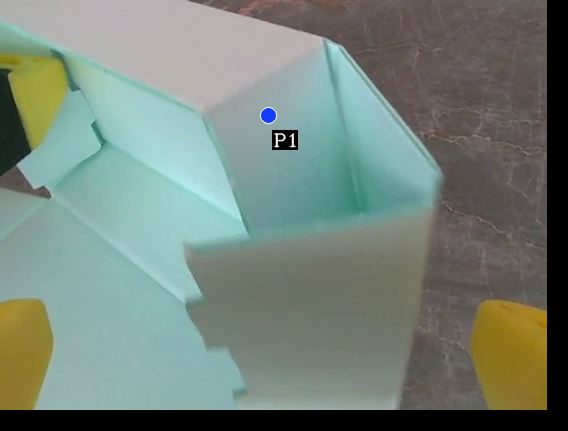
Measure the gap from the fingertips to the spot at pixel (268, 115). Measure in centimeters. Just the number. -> 4.1
